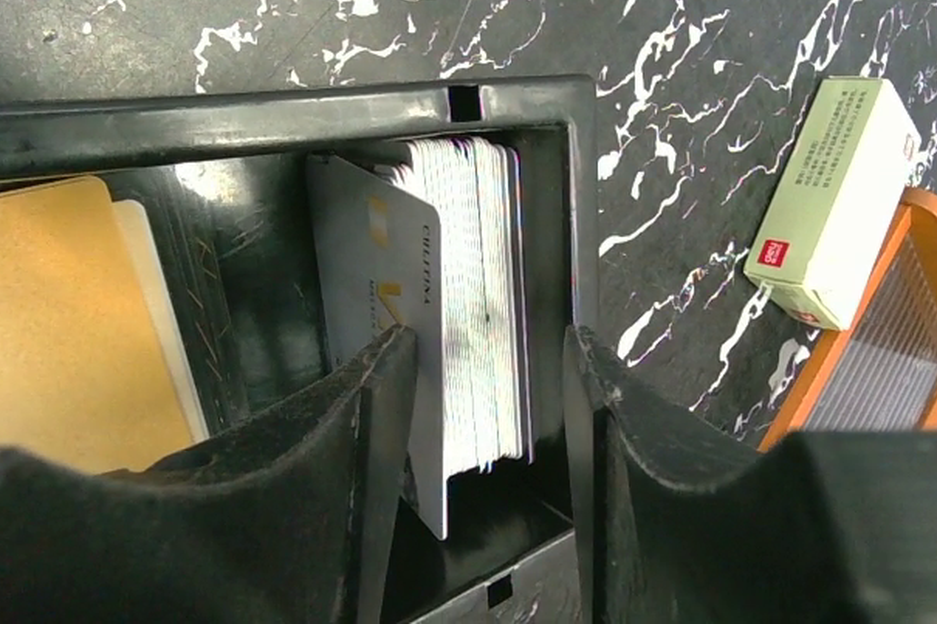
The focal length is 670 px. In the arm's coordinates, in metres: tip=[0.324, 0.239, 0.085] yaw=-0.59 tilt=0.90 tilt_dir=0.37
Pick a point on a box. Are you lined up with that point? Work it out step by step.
Box: at (832, 206)
Going straight down, the gripper lands at: (355, 283)
Gap right in the image ≈ 0.219 m
Gap up in the image ≈ 0.013 m
Image right, in the arm's axes = (cos(yaw), sin(yaw)) = (cos(-0.59), sin(-0.59)) = (0.831, -0.556)
Image up, in the arm's axes = (-sin(yaw), cos(yaw)) = (0.556, 0.831)
Move = gap right × image right + gap up × image up = 0.219 × (0.831, -0.556) + 0.013 × (0.556, 0.831) = (0.189, -0.111) m
Goal = tip + move = (0.324, 0.239) + (0.189, -0.111) = (0.513, 0.128) m
Distance to move = √(0.189² + (-0.111)²) = 0.219 m
Lined up (within 0.02 m)? 0.219 ≥ 0.02, so no
